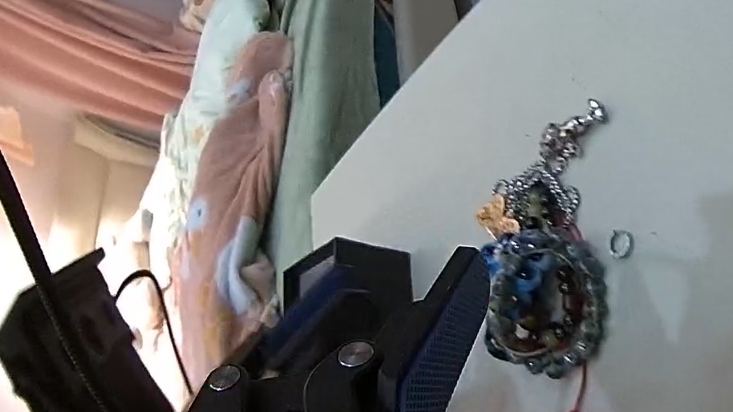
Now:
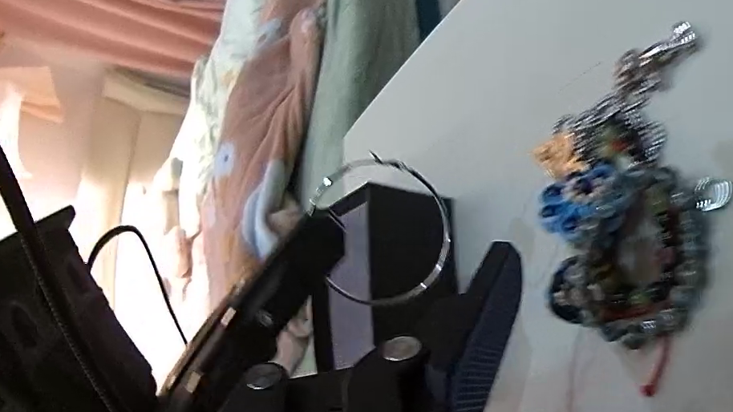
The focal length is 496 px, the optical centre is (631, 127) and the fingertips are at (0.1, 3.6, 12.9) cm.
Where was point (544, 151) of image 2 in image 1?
[484, 211]
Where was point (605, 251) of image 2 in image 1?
[525, 297]
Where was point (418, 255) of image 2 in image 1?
[380, 303]
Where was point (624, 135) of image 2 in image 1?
[546, 198]
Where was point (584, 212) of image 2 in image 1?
[508, 263]
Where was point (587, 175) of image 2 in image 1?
[515, 234]
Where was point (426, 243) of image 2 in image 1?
[387, 293]
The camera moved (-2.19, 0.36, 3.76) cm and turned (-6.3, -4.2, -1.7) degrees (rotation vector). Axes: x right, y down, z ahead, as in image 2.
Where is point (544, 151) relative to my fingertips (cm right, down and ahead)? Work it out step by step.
Same point in image 1: (484, 211)
Lens distortion: too large to triangulate
Depth: about 24.3 cm
Right of the camera = (x - centre x) * depth / focal length = (544 - 631) * 24.3 / 496 = -4.3 cm
Down from the camera = (y - centre y) * depth / focal length = (151 - 127) * 24.3 / 496 = 1.2 cm
Offset = (right, down, depth) - fingertips = (-4.3, 1.2, 24.3) - (0.1, 3.6, 12.9) = (-4.4, -2.4, 11.4) cm
Between the fingers? no
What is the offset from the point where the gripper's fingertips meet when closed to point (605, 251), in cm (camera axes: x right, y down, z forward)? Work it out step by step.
Same point in image 1: (525, 297)
Lens distortion: too large to triangulate
Depth: about 19.2 cm
Right of the camera = (x - centre x) * depth / focal length = (605 - 631) * 19.2 / 496 = -1.0 cm
Down from the camera = (y - centre y) * depth / focal length = (251 - 127) * 19.2 / 496 = 4.8 cm
Offset = (right, down, depth) - fingertips = (-1.0, 4.8, 19.2) - (0.1, 3.6, 12.9) = (-1.1, 1.2, 6.3) cm
Between the fingers? no
